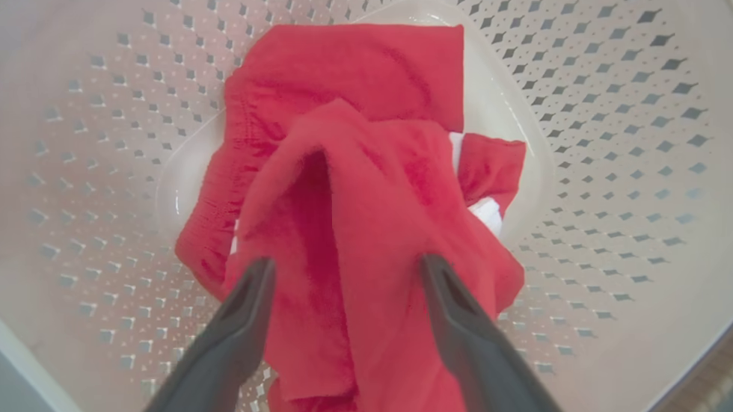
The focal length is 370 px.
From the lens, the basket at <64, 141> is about 5 inches away.
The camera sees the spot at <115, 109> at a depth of 6 inches.
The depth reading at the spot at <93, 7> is 4 inches.
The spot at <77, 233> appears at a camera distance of 6 inches.
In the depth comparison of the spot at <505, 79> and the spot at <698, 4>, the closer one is the spot at <698, 4>.
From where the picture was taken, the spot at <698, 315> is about 6 inches away.
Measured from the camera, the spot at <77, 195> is 6 inches away.
